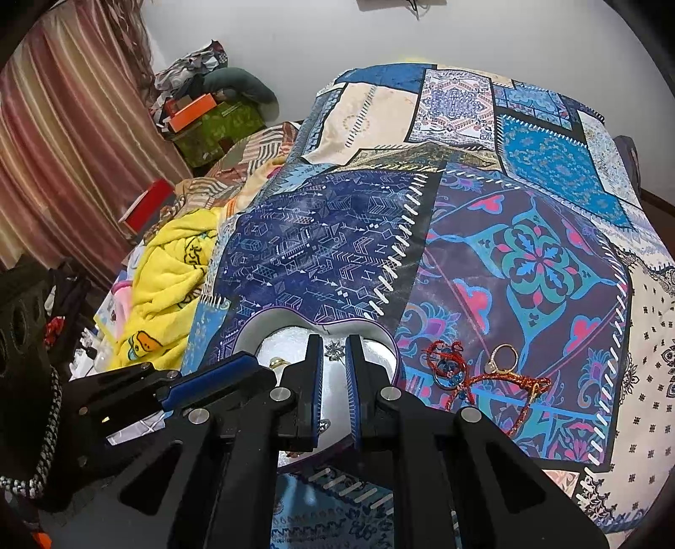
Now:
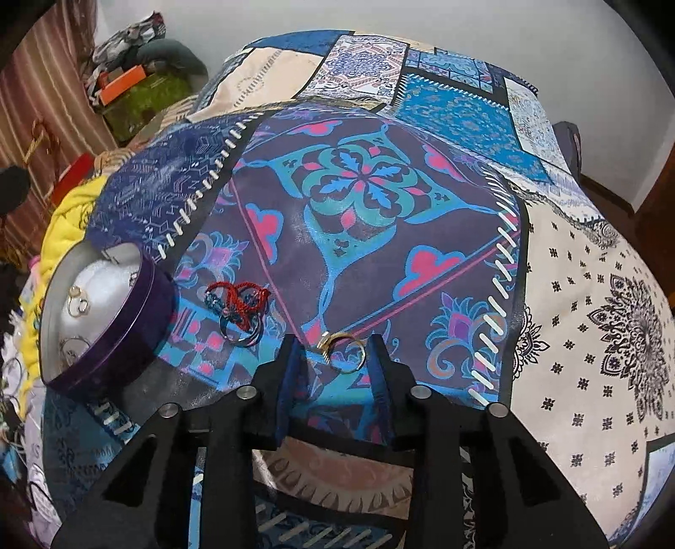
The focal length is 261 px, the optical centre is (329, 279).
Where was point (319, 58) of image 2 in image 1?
[415, 96]
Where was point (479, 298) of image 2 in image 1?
[606, 349]
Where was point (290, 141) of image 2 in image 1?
[474, 217]
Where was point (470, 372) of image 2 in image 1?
[598, 402]
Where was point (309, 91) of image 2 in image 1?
[417, 134]
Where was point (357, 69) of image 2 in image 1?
[454, 109]
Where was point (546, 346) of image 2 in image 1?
[638, 380]
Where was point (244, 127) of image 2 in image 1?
[419, 193]
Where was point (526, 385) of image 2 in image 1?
[625, 409]
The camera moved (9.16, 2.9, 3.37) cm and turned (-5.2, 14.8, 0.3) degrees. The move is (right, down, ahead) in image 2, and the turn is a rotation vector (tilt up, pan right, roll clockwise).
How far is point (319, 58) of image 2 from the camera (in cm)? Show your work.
Match in image 1: (415, 96)
Lens distortion: too large to triangulate
Estimated depth ≈ 40.9 cm
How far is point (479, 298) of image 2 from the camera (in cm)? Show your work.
Match in image 1: (606, 349)
Lens distortion: too large to triangulate
Estimated depth ≈ 11.8 cm
